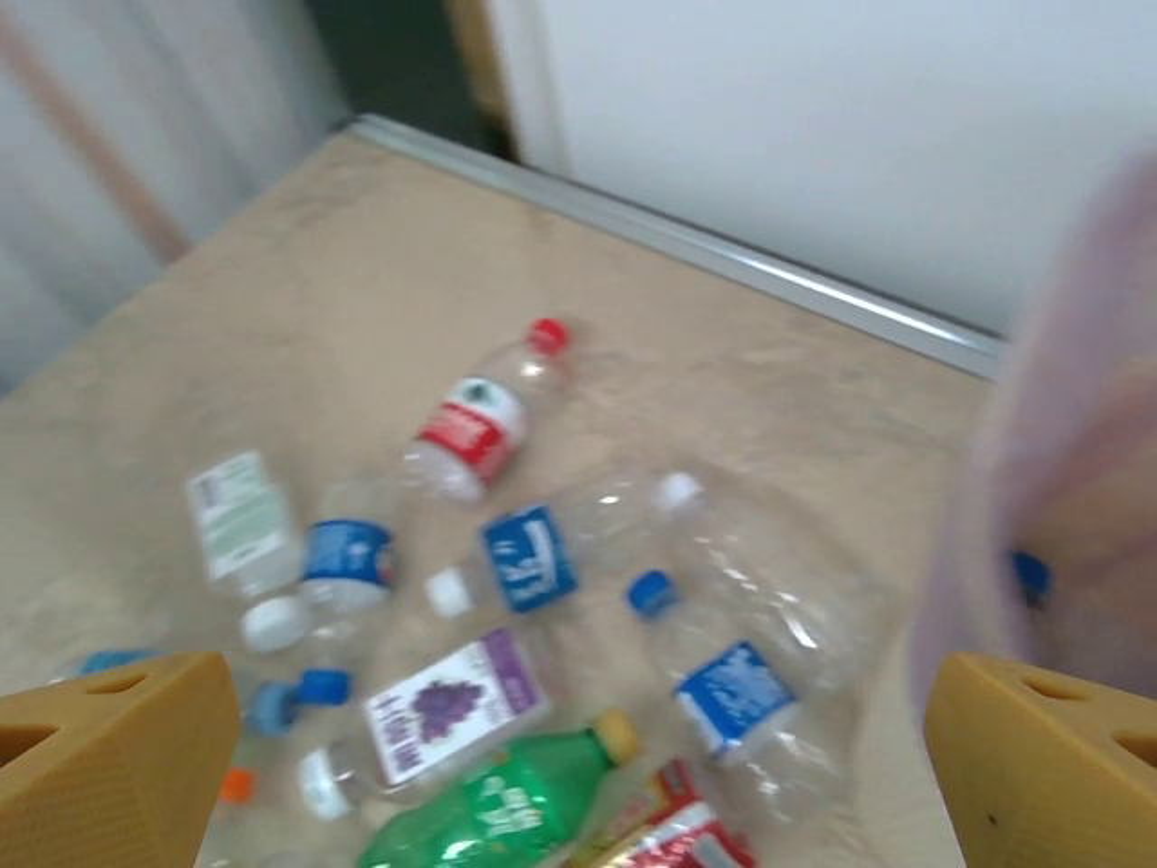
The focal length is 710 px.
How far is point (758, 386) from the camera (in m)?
0.554
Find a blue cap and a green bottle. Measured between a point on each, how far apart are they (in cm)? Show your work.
Blue cap: pixel (653, 592), depth ≈ 43.7 cm
Green bottle: pixel (525, 803), depth ≈ 36.2 cm
Difference across the image ≈ 11.8 cm
Depth difference = 43.7 - 36.2 = 7.5 cm
Straight-line distance = √(difference across the image² + depth difference²) = √(11.8² + 7.5²) = 14.0 cm
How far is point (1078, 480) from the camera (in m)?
0.357
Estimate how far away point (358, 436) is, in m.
0.585
